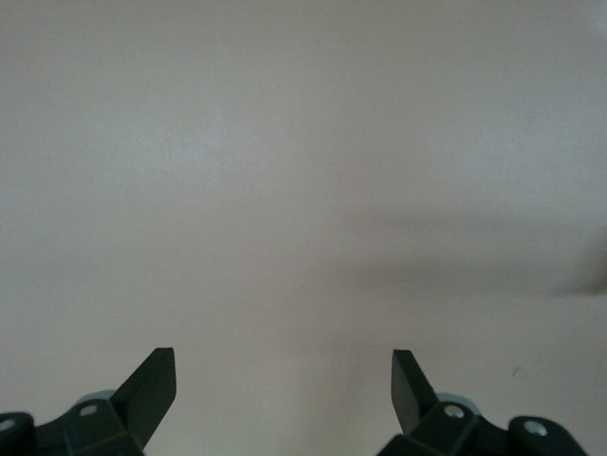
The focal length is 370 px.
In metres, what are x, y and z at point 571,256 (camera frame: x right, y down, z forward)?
(0.456, 0.041, 0.627)

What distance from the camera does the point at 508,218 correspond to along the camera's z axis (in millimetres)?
620

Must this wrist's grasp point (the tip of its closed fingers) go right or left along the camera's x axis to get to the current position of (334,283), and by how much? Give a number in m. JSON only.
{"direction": "right", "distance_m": 0.059}

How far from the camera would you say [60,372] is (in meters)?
0.670

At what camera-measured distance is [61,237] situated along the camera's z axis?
2.085 feet

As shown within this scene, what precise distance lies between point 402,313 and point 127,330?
49.3cm

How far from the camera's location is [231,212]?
626 millimetres

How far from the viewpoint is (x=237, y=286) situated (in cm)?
64.4

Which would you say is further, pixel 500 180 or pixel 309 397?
pixel 309 397

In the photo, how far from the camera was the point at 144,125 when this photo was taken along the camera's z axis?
0.607m

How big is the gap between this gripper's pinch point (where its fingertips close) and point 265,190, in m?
0.478

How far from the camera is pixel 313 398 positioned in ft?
2.204

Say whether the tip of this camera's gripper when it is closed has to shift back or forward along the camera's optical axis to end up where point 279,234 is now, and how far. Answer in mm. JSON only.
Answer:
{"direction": "forward", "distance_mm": 465}

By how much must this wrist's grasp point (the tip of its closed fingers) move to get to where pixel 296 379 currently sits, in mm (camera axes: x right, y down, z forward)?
(-8, 206, 503)

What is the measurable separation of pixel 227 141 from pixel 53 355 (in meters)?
0.505

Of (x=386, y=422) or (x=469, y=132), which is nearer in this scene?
(x=469, y=132)

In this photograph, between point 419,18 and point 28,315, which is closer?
point 419,18

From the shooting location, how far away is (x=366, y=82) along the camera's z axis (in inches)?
23.32

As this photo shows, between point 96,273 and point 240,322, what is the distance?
26.8cm

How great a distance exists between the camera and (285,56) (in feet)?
1.931

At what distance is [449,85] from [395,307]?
381 mm

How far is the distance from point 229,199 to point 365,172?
0.768 ft

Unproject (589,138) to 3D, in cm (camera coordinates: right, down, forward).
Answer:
(46.6, -15.4, 60.0)

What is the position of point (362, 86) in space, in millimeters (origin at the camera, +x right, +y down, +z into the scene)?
(91, -235, 594)

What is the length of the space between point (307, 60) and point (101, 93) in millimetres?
343
